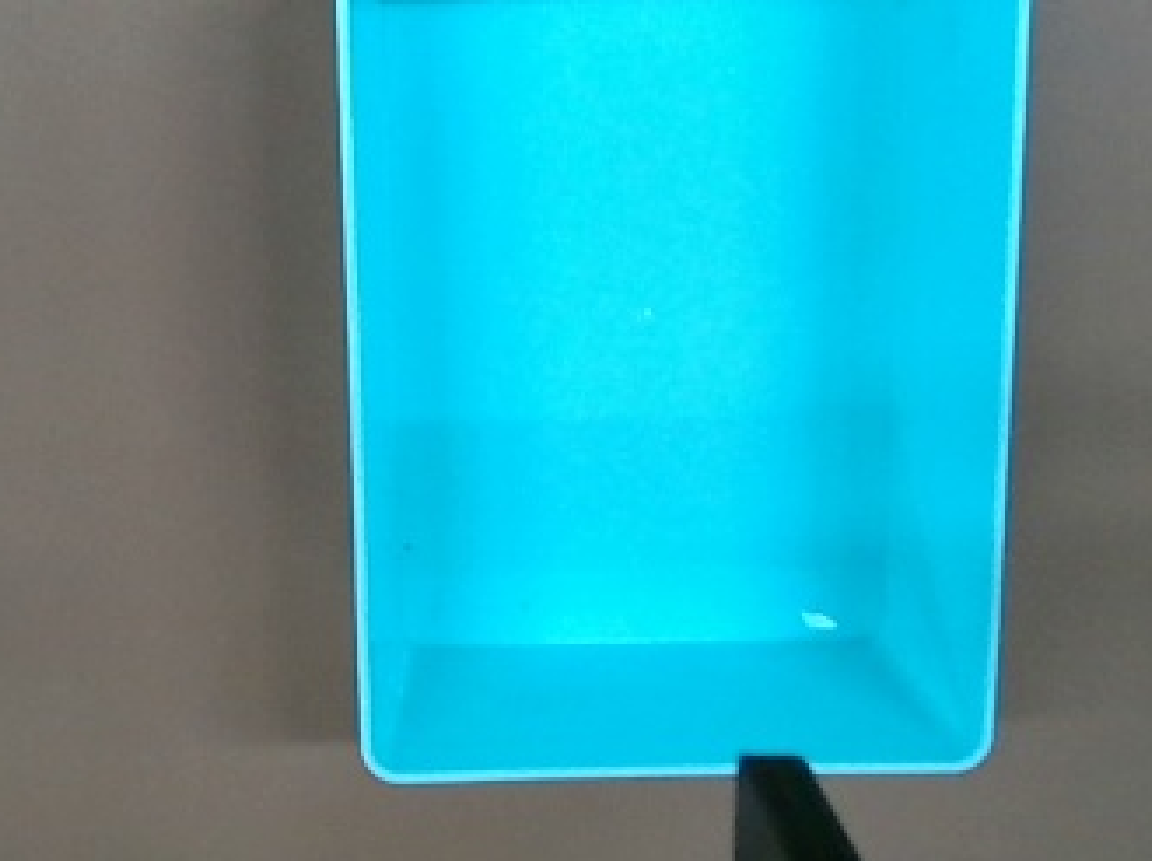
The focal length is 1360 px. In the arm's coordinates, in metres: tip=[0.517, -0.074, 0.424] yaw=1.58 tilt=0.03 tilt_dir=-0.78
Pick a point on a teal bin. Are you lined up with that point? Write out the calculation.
Teal bin: pixel (684, 166)
Going straight down, the gripper lands at: (424, 293)
Error right in the picture ≈ 0.109 m
Error up in the picture ≈ 0.053 m
Picture right, in the arm's axes = (cos(yaw), sin(yaw)) = (cos(1.58), sin(1.58)) = (-0.009, 1.000)
Picture up, in the arm's axes = (-sin(yaw), cos(yaw)) = (-1.000, -0.009)
Move = error right × picture right + error up × picture up = 0.109 × (-0.009, 1.000) + 0.053 × (-1.000, -0.009) = (-0.054, 0.109) m
Target = tip + move = (0.517, -0.074) + (-0.054, 0.109) = (0.463, 0.035) m
Distance to move = √((-0.054)² + 0.109²) = 0.122 m
Lined up (within 0.02 m)? 0.122 ≥ 0.02, so no
